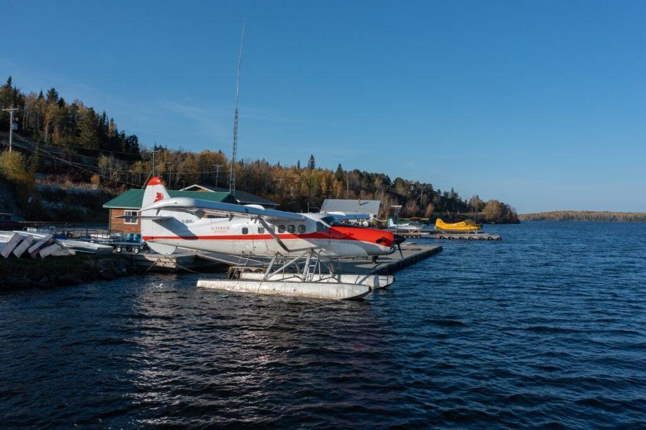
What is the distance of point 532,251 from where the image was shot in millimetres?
44031

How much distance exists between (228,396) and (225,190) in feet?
118

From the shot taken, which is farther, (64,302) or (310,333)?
(64,302)

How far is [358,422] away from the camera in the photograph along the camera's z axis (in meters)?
7.06

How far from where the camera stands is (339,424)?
7.02 m

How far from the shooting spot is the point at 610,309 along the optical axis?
17.0 meters

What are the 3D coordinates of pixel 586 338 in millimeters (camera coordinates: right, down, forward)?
(8270, 3892, 12758)

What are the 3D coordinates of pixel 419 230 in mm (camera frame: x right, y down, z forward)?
(16251, 2594, 68188)

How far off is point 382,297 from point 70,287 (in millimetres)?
13653

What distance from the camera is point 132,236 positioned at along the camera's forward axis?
1089 inches

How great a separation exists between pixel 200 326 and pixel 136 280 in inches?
382

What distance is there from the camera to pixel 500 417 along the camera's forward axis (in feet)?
24.7

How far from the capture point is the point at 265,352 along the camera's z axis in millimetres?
10523

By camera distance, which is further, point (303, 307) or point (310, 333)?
point (303, 307)

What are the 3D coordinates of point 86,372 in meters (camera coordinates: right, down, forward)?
(-5.18, 3.46, 8.89)

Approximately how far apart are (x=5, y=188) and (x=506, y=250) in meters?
55.9

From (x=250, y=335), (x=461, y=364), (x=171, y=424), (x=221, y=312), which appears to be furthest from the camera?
(x=221, y=312)

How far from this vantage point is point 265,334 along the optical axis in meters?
12.0

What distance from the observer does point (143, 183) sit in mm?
76938

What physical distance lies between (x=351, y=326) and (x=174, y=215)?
11418 millimetres

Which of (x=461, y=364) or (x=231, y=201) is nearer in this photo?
(x=461, y=364)

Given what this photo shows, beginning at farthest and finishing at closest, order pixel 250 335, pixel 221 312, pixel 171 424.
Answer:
pixel 221 312 > pixel 250 335 > pixel 171 424

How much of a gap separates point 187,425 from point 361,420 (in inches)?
117
